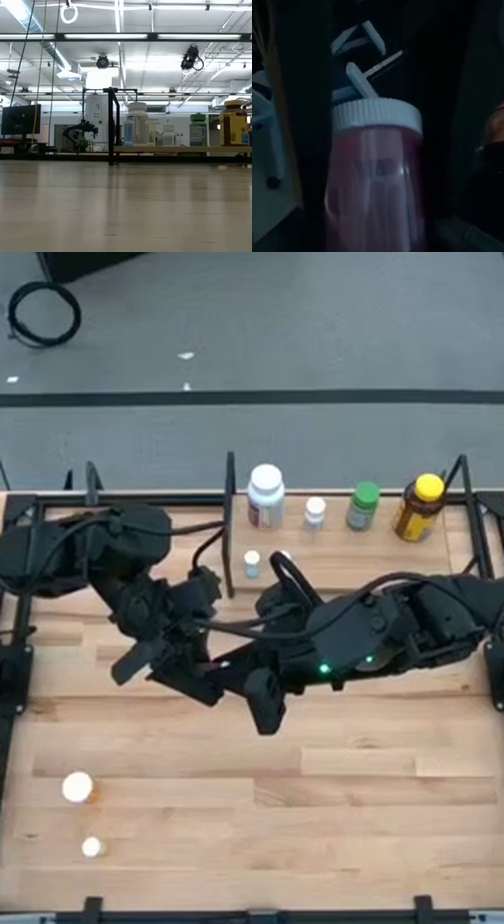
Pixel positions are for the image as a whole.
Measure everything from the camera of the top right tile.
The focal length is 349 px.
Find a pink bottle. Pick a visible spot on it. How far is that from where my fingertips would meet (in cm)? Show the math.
Where the fingertips would meet: pixel (366, 202), depth ≈ 11.0 cm
Pink bottle: pixel (373, 214), depth ≈ 7.4 cm
Forward = object depth - fingertip depth = 7.4 - 11.0 = -3.6 cm
Right of the fingertips ≈ -0.2 cm
Down from the fingertips ≈ -0.4 cm
Straight-line distance = sqrt(forward^2 + right^2 + down^2) = sqrt((-3.6)^2 + (-0.2)^2 + (-0.4)^2) = 3.6 cm
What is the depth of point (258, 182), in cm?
187.4
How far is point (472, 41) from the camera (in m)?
0.080
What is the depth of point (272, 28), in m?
0.072
